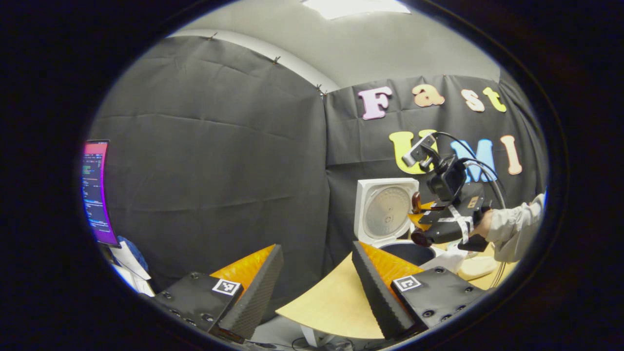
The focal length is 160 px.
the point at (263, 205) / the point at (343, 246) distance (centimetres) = 79
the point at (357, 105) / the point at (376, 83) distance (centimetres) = 33
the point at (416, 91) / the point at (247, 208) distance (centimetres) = 153
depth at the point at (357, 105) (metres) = 1.22
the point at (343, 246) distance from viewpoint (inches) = 45
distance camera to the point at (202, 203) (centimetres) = 53
